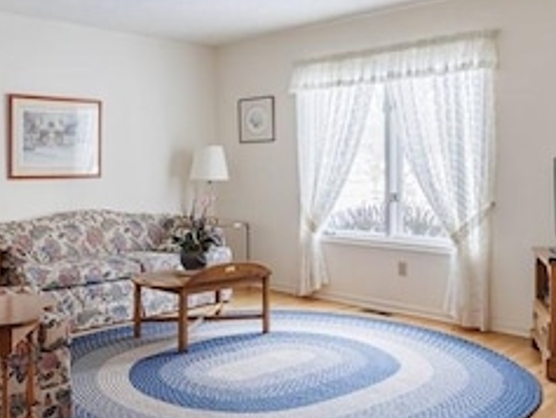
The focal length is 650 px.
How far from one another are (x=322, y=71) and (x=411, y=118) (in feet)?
2.97

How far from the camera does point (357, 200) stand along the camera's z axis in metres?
5.73

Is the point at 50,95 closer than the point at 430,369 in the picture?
No

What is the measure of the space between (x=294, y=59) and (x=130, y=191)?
1911 mm

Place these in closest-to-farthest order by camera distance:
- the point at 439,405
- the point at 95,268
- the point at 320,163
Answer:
the point at 439,405
the point at 95,268
the point at 320,163

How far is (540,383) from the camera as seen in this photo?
3.91 meters

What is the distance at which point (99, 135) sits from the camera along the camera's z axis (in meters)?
5.53

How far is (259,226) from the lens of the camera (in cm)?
632

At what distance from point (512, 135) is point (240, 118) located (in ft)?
8.22

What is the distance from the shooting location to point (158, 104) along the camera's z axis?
6038 mm

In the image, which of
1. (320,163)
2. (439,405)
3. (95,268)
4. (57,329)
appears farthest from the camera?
(320,163)

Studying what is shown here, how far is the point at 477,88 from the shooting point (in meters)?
4.99

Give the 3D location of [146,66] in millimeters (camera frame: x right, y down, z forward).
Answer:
(-1256, -1338, 5897)

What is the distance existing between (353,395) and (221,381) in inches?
26.5

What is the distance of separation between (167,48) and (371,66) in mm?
1944

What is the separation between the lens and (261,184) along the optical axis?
20.7ft

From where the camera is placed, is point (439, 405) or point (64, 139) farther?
point (64, 139)

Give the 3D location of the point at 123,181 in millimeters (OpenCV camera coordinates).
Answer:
(-1442, -251, 5766)

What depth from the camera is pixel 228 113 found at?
21.4 ft

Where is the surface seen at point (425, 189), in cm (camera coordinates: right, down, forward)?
(105, -17, 524)

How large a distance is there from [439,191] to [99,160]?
278 cm

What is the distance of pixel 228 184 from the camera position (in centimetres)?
655

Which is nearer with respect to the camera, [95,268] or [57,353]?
[57,353]
